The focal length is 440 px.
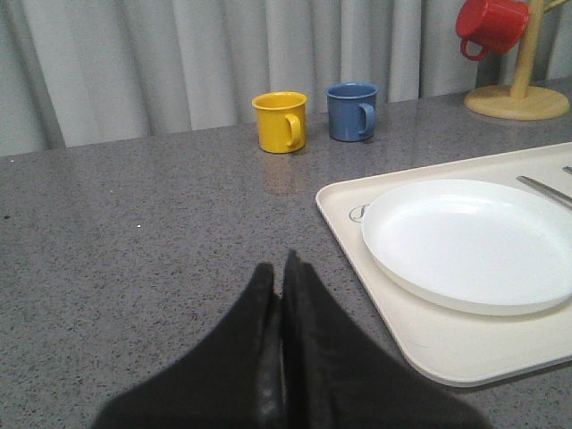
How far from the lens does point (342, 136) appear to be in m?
0.631

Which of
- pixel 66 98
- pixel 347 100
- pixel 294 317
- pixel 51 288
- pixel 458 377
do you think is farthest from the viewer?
pixel 66 98

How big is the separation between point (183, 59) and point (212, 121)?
4.18 inches

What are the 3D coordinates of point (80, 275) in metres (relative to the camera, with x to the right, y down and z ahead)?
(-0.185, 0.073, 0.398)

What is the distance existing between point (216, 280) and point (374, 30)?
52.4cm

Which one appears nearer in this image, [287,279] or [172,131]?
[287,279]

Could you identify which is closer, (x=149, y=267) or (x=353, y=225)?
(x=149, y=267)

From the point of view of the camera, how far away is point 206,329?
32.8cm

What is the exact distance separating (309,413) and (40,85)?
728 mm

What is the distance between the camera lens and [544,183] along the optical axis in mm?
479

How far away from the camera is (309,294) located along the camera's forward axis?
98 millimetres

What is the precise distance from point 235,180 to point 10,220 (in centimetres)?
25.6

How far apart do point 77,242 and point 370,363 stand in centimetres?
44.0

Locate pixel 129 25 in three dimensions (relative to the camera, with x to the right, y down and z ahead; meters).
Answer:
(-0.231, -0.248, 0.647)

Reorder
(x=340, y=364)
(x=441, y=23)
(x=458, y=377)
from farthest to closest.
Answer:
1. (x=441, y=23)
2. (x=458, y=377)
3. (x=340, y=364)

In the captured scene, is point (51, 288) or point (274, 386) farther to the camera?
point (51, 288)

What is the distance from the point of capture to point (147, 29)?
2.154 feet

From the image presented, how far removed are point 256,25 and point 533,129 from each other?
433 millimetres

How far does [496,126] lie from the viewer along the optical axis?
639mm

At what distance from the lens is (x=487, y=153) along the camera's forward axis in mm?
563

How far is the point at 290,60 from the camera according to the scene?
70.5cm

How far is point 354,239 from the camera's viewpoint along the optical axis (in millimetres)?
414

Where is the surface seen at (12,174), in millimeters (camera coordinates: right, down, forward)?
(-379, -28, 612)
